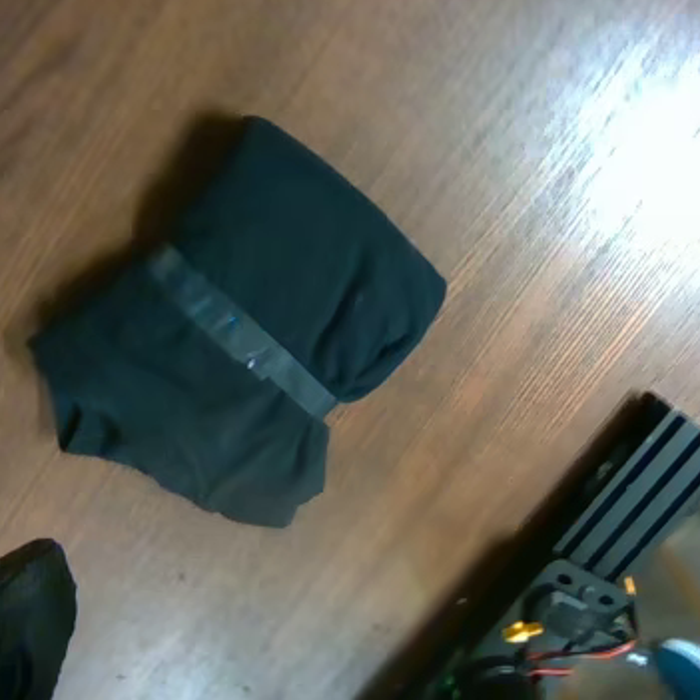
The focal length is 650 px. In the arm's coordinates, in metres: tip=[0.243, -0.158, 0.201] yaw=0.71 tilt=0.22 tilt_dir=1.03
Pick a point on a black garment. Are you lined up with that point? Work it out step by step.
Black garment: pixel (288, 240)
Spot straight below the gripper: (291, 269)
Gap right in the picture ≈ 0.000 m
Gap up in the picture ≈ 0.012 m
Picture right, in the arm's axes = (cos(yaw), sin(yaw)) = (cos(0.71), sin(0.71)) = (0.758, 0.652)
Picture up, in the arm's axes = (-sin(yaw), cos(yaw)) = (-0.652, 0.758)
Move = gap right × picture right + gap up × picture up = 0.000 × (0.758, 0.652) + 0.012 × (-0.652, 0.758) = (-0.008, 0.009) m
Goal = tip + move = (0.243, -0.158) + (-0.008, 0.009) = (0.235, -0.149) m
Length of the move = √((-0.008)² + 0.009²) = 0.012 m
Lined up (within 0.02 m)? 0.012 < 0.02, so yes
